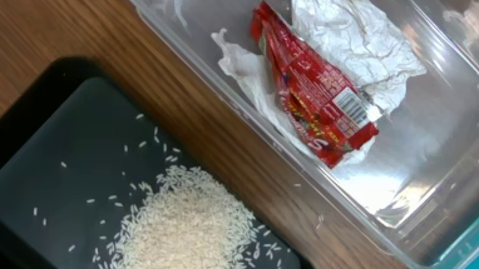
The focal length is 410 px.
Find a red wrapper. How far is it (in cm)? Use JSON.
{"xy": [324, 104], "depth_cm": 31.5}
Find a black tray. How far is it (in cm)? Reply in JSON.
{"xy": [48, 162], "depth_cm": 34.0}
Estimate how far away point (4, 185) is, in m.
0.338
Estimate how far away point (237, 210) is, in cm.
35.3
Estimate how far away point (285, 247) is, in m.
0.358
